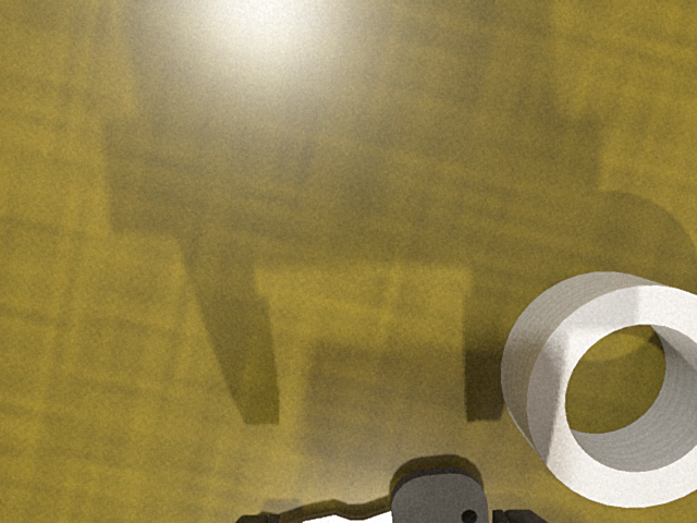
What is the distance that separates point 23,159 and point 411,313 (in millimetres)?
94

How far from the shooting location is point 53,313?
0.440 ft

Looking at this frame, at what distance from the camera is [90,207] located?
0.131m

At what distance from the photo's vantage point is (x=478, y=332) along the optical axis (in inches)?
5.38

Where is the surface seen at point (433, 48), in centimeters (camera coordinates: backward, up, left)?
(-12.8, 4.7, -1.9)

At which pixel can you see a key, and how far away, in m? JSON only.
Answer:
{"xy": [423, 500], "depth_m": 0.138}

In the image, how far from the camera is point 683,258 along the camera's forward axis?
0.135m

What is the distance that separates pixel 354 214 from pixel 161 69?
5.3 cm

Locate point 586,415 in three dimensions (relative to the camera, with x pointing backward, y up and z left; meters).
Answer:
(-0.140, -0.037, -0.058)

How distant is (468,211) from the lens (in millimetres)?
133

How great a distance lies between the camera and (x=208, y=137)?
0.425 ft

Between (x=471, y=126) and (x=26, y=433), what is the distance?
12.6cm

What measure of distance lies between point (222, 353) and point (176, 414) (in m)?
0.019

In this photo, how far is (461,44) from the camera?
0.128 meters

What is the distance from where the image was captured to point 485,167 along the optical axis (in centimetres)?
13.2
